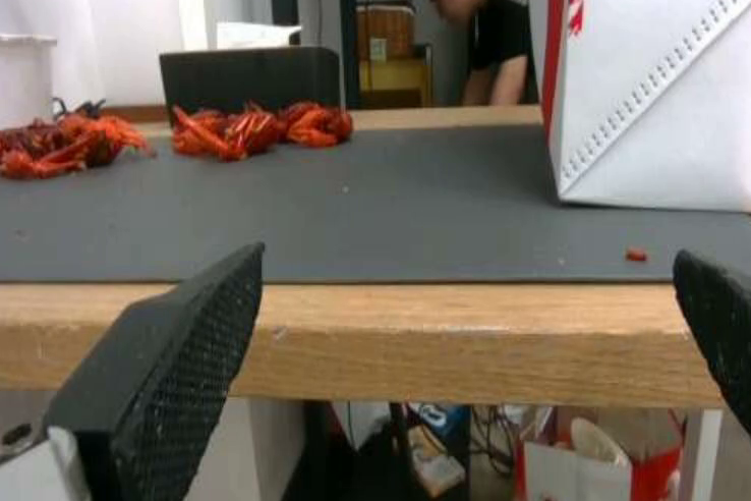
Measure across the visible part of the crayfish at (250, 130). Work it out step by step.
Actual span ≈ 18.3 cm
Edge pixels: (173, 135), (353, 125)
Apparent span = √((353 − 173)² + (135 − 125)²) = 180 px
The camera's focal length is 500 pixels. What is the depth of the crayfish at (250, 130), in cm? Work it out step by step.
Distance = focal length × actual span / apparent span = 500 × 18.3 / 180 = 50.8 cm
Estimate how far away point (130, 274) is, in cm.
21.6
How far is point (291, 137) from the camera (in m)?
0.493
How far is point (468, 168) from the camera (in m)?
0.381
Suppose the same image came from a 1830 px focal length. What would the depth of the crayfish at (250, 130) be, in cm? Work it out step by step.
Distance = focal length × actual span / apparent span = 1830 × 18.3 / 180 = 186.1 cm
